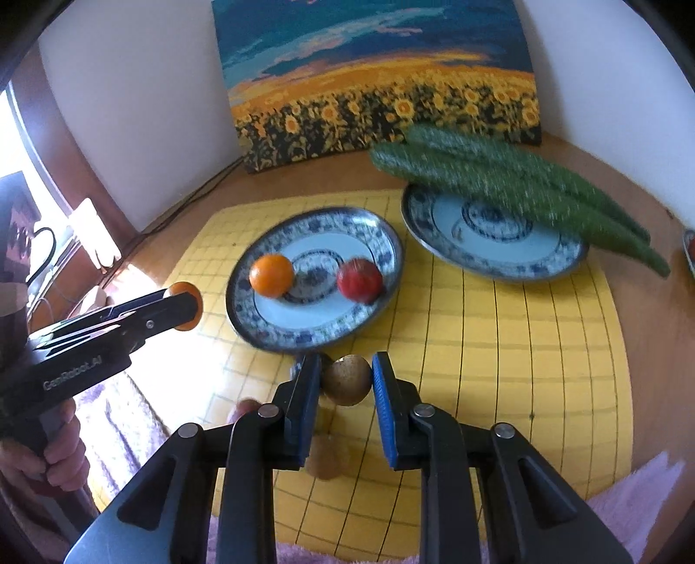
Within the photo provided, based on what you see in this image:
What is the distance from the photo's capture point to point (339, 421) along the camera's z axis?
143 mm

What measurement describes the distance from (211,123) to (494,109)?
0.495 m

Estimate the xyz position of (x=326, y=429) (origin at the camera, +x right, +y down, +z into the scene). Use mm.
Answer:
(-13, 81, 142)

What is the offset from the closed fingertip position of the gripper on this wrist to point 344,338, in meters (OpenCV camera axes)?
(-0.004, -0.008, 0.030)

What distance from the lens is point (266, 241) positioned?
0.803ft

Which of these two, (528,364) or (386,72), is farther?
(386,72)

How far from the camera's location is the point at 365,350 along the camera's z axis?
0.167 metres

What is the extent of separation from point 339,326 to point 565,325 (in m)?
0.158

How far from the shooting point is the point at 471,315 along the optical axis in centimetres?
16.3

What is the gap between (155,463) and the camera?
1.79 inches

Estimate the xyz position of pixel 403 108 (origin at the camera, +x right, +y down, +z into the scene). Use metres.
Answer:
(0.078, -0.259, 0.309)

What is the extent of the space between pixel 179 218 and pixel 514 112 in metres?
0.580

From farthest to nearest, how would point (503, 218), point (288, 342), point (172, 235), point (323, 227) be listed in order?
point (172, 235) > point (323, 227) > point (503, 218) > point (288, 342)

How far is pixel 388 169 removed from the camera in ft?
0.743

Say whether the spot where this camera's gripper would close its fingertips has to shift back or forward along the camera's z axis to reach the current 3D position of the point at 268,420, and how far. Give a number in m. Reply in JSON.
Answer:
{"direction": "back", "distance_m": 0.059}

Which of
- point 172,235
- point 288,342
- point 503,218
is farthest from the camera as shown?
point 172,235

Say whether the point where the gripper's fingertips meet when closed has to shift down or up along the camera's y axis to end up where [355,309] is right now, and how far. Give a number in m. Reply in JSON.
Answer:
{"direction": "up", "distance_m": 0.024}

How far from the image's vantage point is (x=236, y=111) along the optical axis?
1.127 feet

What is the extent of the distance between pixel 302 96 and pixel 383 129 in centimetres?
13.4

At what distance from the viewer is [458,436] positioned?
0.062 metres

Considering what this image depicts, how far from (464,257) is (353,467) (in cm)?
15.6

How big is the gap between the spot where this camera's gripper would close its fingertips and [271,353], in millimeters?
78

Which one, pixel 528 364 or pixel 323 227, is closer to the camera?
pixel 528 364

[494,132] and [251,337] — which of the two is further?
[494,132]

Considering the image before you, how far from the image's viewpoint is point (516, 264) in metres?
0.169

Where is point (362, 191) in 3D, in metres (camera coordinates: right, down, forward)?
(0.015, -0.112, 0.285)

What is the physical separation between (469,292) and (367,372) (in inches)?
3.96
